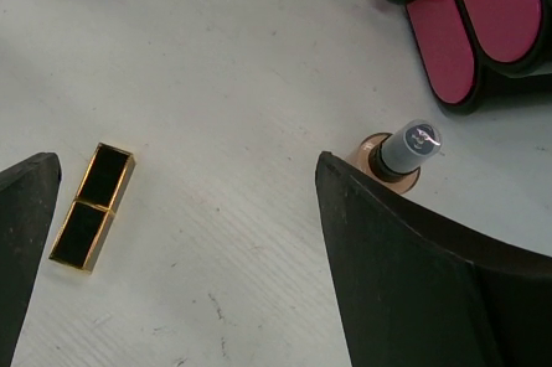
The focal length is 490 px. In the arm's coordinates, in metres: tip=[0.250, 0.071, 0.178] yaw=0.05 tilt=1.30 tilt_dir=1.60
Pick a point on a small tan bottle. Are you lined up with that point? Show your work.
Small tan bottle: at (390, 158)
Where the gripper would land if it went straight down: (185, 246)
Gap right in the image: about 0.103 m
Gap up in the image: about 0.034 m
Image right, in the arm's axes = (cos(yaw), sin(yaw)) = (cos(0.05), sin(0.05)) = (0.999, 0.050)
Image up, in the arm's axes = (-sin(yaw), cos(yaw)) = (-0.050, 0.999)
Move = gap right * image right + gap up * image up = 0.103 * (0.999, 0.050) + 0.034 * (-0.050, 0.999) = (0.101, 0.039) m
New position = tip + move = (0.250, 0.071) + (0.101, 0.039) = (0.351, 0.110) m
Distance to move = sqrt(0.101^2 + 0.039^2) = 0.108 m
Lined up (within 0.02 m)? 0.108 >= 0.02, so no
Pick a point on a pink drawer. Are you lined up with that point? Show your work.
Pink drawer: at (448, 56)
Where the gripper would land if it went straight down: (185, 246)
Gap right in the image: about 0.166 m
Gap up in the image: about 0.114 m
Image right, in the arm's axes = (cos(yaw), sin(yaw)) = (cos(0.05), sin(0.05)) = (0.999, 0.050)
Image up, in the arm's axes = (-sin(yaw), cos(yaw)) = (-0.050, 0.999)
Move = gap right * image right + gap up * image up = 0.166 * (0.999, 0.050) + 0.114 * (-0.050, 0.999) = (0.160, 0.122) m
New position = tip + move = (0.250, 0.071) + (0.160, 0.122) = (0.410, 0.193) m
Distance to move = sqrt(0.160^2 + 0.122^2) = 0.201 m
Lined up (within 0.02 m)? 0.201 >= 0.02, so no
